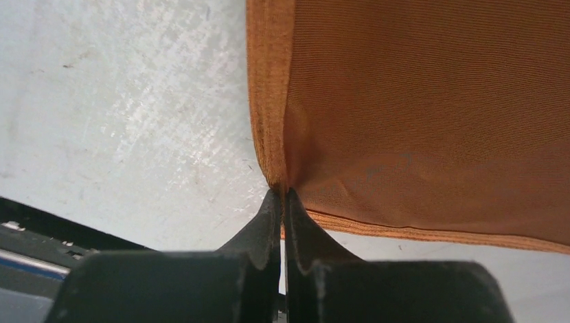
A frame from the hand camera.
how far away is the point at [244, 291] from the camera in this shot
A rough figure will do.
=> ~3 cm
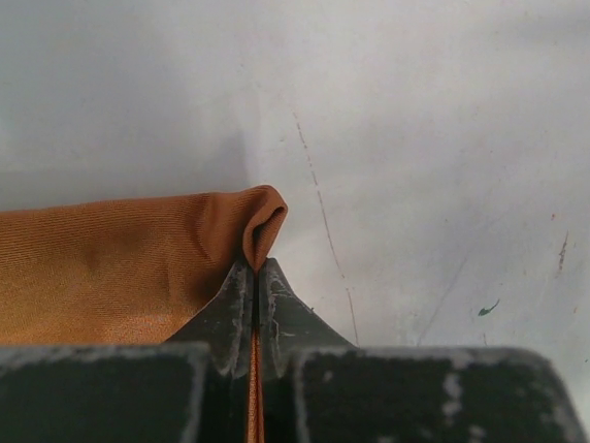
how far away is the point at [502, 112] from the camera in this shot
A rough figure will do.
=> ~17 cm
